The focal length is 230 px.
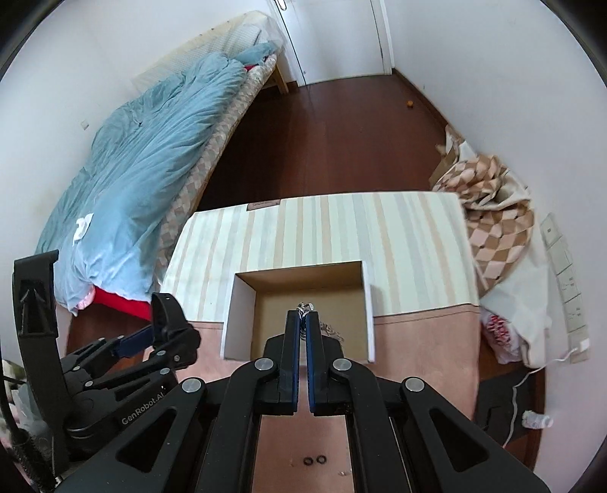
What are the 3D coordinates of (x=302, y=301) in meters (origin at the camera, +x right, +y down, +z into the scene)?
(0.002, 0.063, 0.338)

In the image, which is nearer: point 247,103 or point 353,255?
point 353,255

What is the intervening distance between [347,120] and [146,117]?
4.759 ft

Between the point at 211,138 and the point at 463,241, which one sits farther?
the point at 211,138

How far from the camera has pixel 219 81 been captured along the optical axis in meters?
0.80

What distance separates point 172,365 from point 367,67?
97.25 inches

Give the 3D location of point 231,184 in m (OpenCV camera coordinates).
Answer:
(-0.400, -0.421, 1.257)

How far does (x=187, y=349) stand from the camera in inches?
6.47

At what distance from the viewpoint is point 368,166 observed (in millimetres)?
1054

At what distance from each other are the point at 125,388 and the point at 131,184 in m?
0.55

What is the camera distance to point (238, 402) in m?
0.06

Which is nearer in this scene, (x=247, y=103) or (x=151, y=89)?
(x=247, y=103)

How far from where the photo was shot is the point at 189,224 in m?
0.50

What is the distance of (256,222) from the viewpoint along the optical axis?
44.3 cm

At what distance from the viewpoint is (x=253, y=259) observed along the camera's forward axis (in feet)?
1.32

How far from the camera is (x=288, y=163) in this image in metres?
1.21

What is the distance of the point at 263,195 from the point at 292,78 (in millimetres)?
1541
